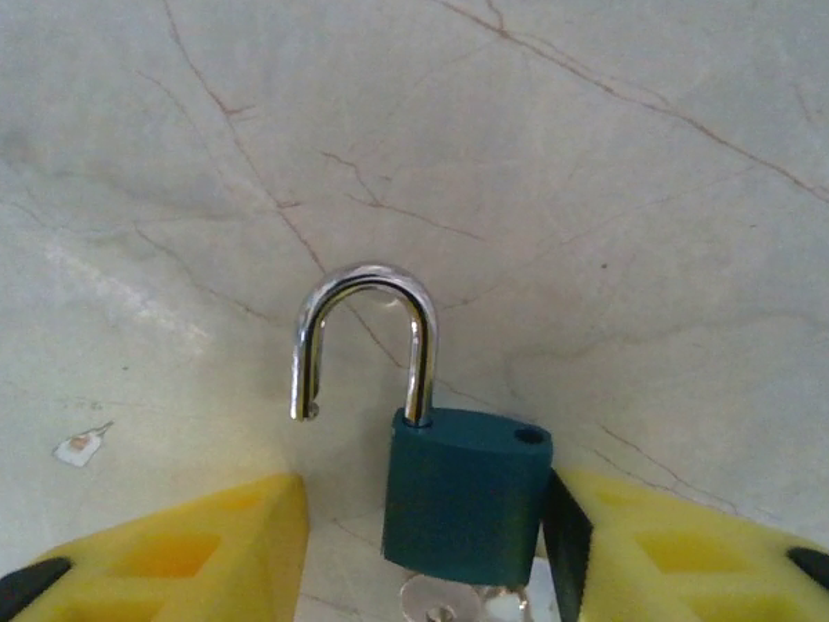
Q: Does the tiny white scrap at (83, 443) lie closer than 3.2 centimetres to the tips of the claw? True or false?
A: False
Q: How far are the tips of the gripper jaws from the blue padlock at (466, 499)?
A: About 1.4 centimetres
